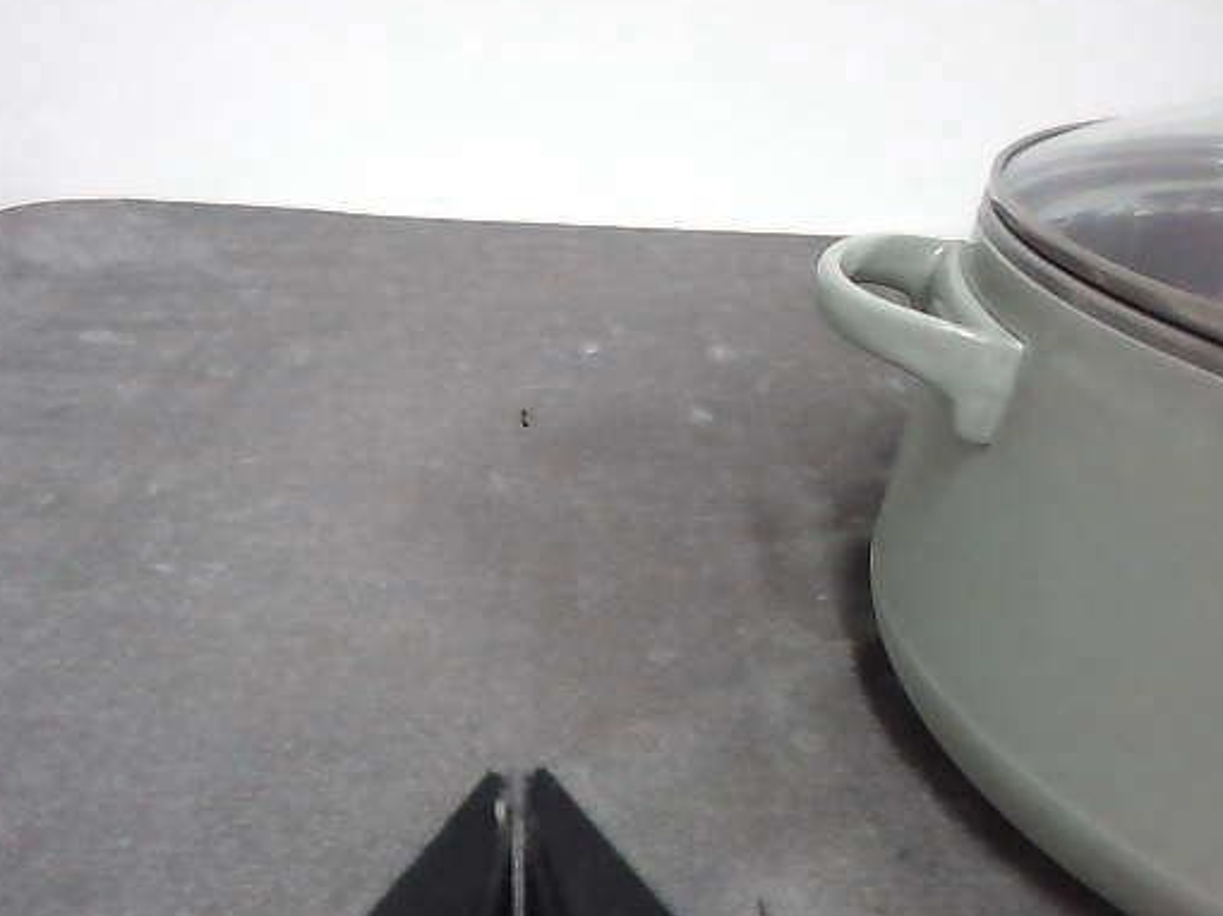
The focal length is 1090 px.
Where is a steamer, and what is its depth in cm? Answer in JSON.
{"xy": [1077, 617], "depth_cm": 22.7}
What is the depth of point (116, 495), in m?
0.409
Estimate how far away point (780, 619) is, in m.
0.358
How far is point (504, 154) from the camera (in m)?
0.707
